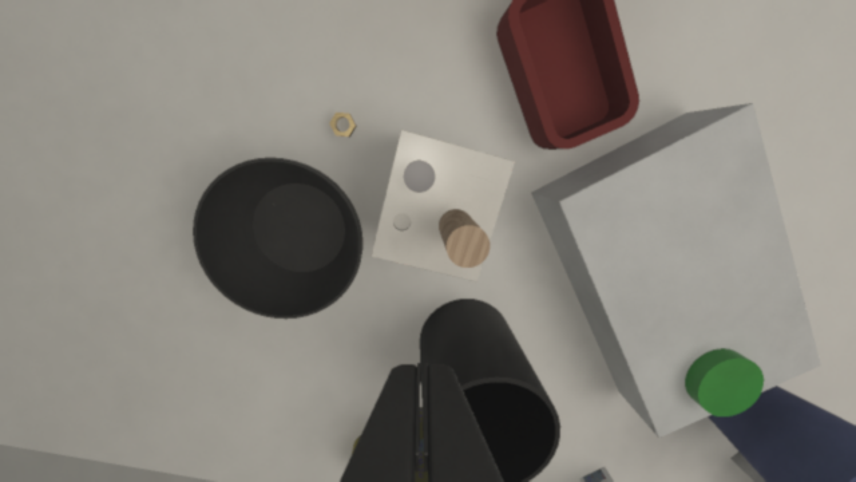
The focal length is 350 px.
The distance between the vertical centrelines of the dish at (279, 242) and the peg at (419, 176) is 10.3 cm.
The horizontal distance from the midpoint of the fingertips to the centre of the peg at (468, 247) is 2.6 cm.
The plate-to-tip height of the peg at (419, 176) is 0.7 cm.
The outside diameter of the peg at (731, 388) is 4.8 cm.
